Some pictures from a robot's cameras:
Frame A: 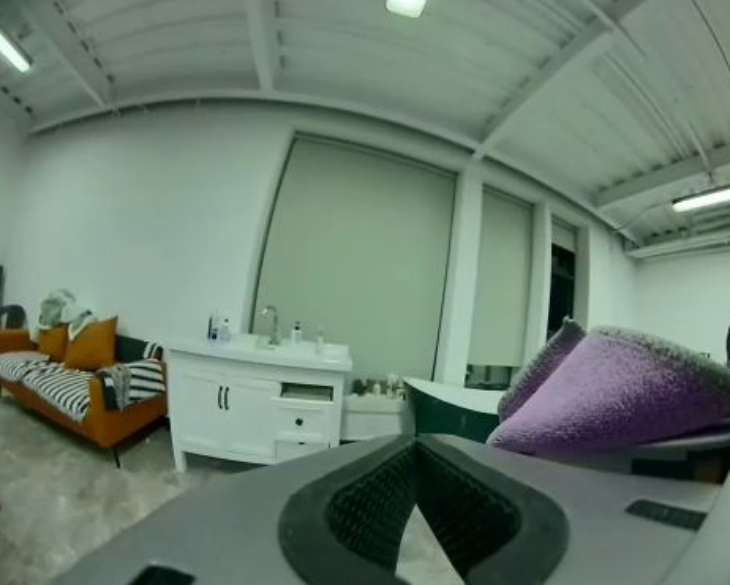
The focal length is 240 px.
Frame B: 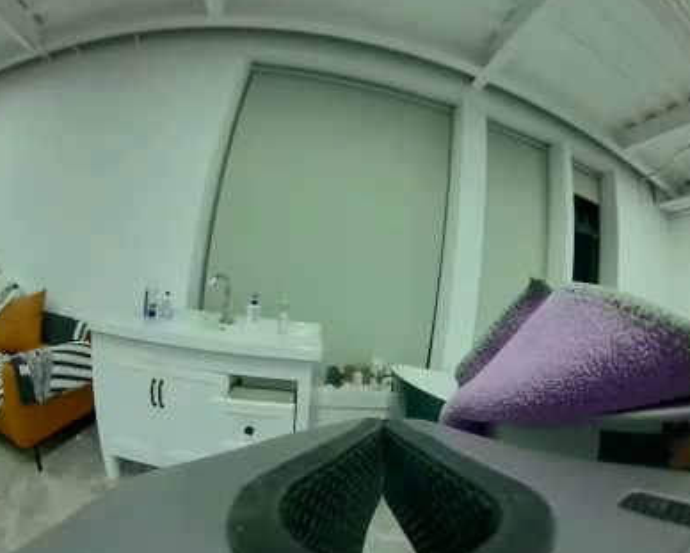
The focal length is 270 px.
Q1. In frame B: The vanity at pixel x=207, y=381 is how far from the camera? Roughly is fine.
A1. roughly 1.0 m

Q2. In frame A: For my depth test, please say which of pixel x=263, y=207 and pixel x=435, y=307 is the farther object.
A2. pixel x=435, y=307

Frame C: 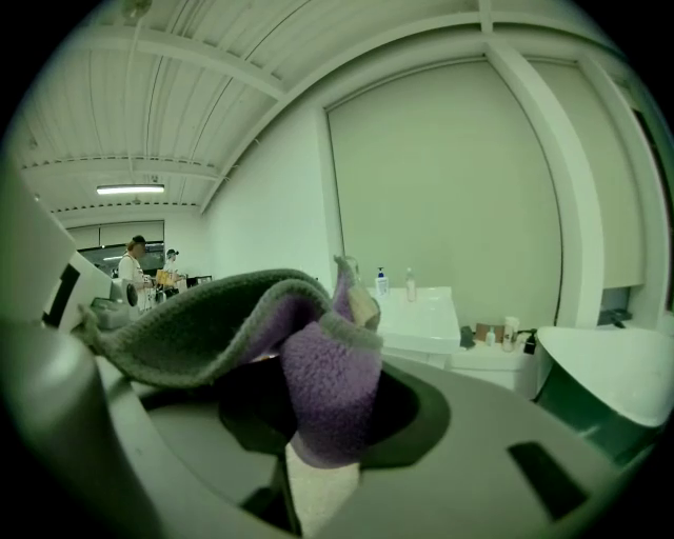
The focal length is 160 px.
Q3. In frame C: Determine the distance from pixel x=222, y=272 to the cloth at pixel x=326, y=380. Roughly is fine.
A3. roughly 3.2 m

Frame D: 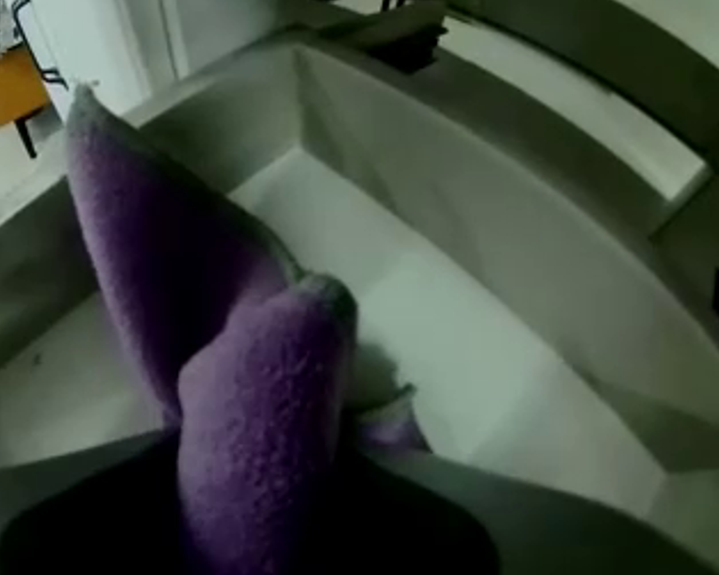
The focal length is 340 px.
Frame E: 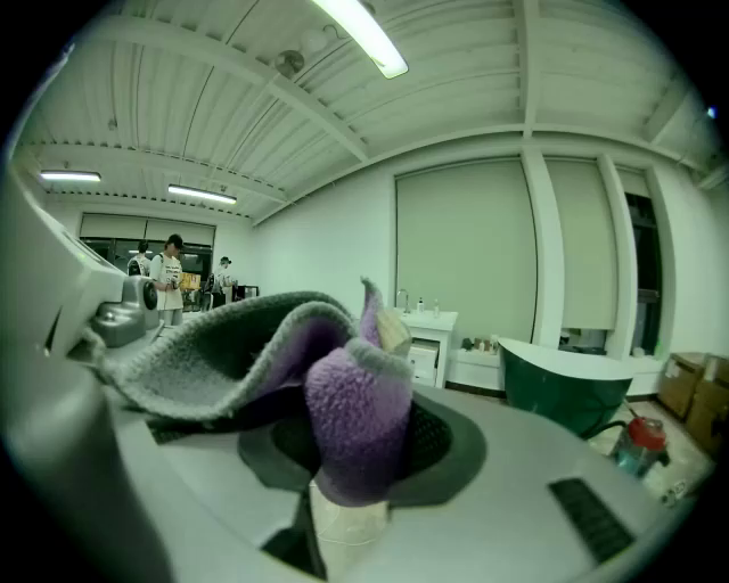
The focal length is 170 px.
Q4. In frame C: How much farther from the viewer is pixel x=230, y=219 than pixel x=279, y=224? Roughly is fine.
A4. roughly 0.7 m

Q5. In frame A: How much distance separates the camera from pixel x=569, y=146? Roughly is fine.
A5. roughly 1.6 m

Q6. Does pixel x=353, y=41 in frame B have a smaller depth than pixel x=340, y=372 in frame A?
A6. nope

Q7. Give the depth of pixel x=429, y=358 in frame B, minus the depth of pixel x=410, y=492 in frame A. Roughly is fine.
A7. 1.7 m

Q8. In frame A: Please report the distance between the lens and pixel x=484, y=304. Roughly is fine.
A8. roughly 2.1 m

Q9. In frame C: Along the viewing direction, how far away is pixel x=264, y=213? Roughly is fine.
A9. roughly 1.5 m

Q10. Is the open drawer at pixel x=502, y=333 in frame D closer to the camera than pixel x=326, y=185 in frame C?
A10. yep

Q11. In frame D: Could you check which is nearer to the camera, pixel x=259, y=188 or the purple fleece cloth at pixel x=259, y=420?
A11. the purple fleece cloth at pixel x=259, y=420

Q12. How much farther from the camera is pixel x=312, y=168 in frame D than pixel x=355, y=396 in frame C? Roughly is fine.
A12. 0.1 m

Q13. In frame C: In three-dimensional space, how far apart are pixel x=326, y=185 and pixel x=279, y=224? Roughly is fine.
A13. roughly 0.6 m

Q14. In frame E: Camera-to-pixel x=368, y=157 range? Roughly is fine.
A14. roughly 1.8 m

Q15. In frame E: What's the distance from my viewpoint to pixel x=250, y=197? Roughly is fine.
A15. roughly 2.8 m

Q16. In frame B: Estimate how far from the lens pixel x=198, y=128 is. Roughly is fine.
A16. roughly 1.4 m

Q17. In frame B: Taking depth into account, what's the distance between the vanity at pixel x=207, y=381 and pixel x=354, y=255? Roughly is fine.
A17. roughly 1.1 m

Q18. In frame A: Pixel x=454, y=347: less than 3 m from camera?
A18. yep

